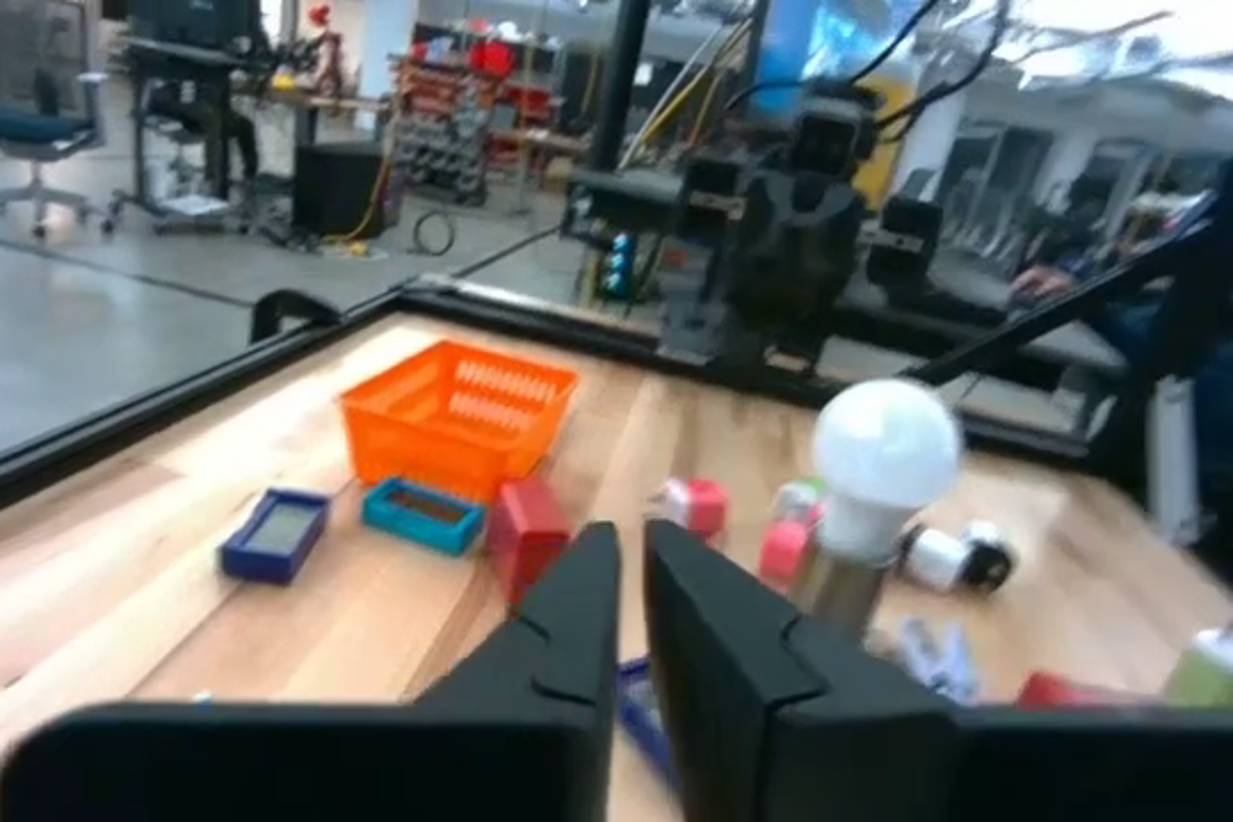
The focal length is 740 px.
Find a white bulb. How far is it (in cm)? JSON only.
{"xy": [887, 432], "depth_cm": 29.5}
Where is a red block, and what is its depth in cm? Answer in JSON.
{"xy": [526, 540], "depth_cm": 35.7}
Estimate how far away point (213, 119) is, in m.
4.232
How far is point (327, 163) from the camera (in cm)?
395.7
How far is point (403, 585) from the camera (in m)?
0.370
